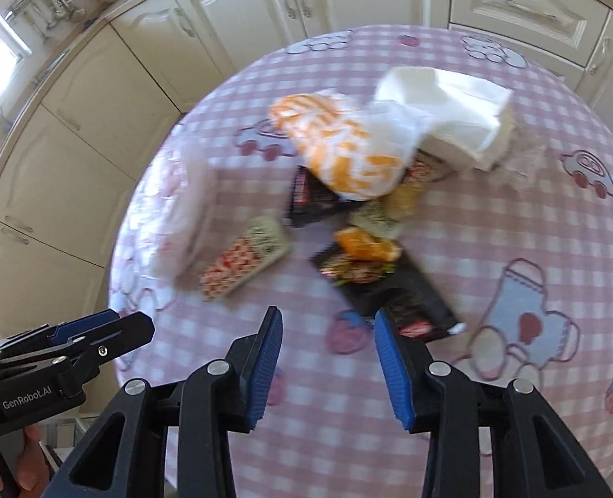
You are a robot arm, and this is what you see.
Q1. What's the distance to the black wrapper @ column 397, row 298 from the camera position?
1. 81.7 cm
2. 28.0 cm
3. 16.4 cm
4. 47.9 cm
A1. 3.

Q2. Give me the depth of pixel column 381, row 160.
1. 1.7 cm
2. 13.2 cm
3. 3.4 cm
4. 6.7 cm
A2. 2.

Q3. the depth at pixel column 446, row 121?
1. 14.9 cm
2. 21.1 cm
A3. 1.

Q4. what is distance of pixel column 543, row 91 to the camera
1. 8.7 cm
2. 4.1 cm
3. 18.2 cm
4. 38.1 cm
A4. 3.

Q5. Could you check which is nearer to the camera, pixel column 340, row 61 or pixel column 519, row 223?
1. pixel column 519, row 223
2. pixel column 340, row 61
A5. 1.

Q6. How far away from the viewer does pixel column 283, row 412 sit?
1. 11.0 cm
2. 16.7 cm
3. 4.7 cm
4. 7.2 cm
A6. 2.

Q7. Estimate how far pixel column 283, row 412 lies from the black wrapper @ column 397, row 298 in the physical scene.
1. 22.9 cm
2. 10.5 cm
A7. 2.

